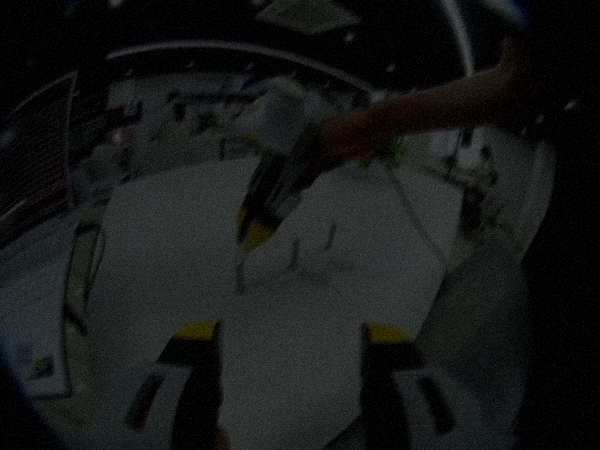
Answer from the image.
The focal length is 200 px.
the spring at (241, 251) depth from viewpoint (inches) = 10.3
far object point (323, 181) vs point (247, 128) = point (323, 181)
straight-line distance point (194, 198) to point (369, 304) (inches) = 23.4
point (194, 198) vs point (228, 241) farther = point (194, 198)
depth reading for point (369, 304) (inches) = 11.7
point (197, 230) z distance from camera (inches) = 17.2
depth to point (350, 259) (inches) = 15.6
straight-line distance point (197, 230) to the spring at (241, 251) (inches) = 9.5
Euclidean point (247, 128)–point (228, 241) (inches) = 11.3
